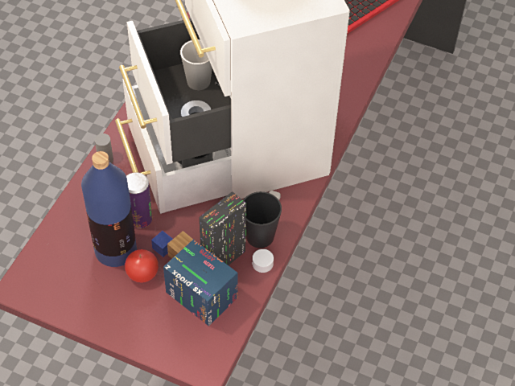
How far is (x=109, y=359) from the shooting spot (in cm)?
299.7

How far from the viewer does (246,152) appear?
7.041 feet

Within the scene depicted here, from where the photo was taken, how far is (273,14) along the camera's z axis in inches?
75.10

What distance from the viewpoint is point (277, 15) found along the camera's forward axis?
1.91 m

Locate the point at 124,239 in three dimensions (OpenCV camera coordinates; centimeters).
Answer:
(-26.7, 9.3, 209.8)

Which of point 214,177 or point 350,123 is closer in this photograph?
point 214,177

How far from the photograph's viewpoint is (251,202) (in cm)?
216.7

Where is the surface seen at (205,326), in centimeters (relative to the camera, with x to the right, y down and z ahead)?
(-10.3, 26.5, 208.7)

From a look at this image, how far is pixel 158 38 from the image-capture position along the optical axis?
218.3 centimetres

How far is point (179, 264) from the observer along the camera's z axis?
205.2 cm

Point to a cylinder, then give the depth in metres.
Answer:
[104, 145], 2.261 metres

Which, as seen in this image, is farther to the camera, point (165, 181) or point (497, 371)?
point (497, 371)

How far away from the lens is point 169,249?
84.93 inches

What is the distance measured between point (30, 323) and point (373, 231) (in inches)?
42.57

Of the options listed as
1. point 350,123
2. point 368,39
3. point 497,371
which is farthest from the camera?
point 497,371

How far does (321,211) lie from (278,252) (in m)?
1.14

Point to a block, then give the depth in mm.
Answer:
(161, 243), 2162 mm

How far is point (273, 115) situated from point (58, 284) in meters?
0.56

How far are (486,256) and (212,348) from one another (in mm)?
1417
